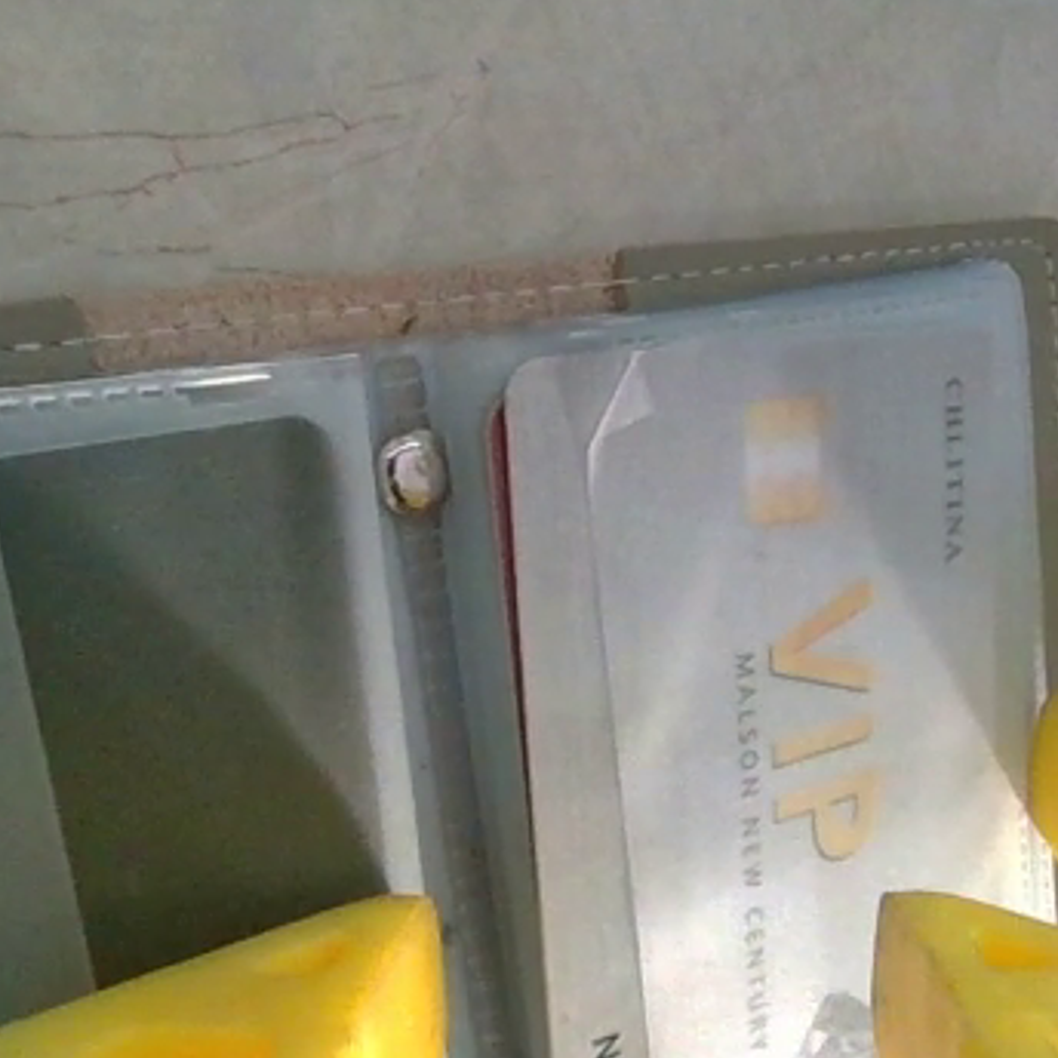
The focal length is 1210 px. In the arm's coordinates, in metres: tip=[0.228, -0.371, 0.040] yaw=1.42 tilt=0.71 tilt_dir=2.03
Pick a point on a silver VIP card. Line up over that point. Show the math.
Silver VIP card: pixel (788, 745)
Spot straight below the gripper: (583, 913)
Error right in the picture: about 0.022 m
Error up in the picture: about 0.010 m
Picture right, in the arm's axes = (cos(yaw), sin(yaw)) = (cos(1.42), sin(1.42)) = (0.150, 0.989)
Picture up, in the arm's axes = (-sin(yaw), cos(yaw)) = (-0.989, 0.150)
Move = error right * picture right + error up * picture up = 0.022 * (0.150, 0.989) + 0.010 * (-0.989, 0.150) = (-0.007, 0.023) m
Target = tip + move = (0.228, -0.371) + (-0.007, 0.023) = (0.221, -0.348) m
Length of the move = sqrt((-0.007)^2 + 0.023^2) = 0.024 m
Already lined up (within 0.02 m)? 0.024 >= 0.02, so no
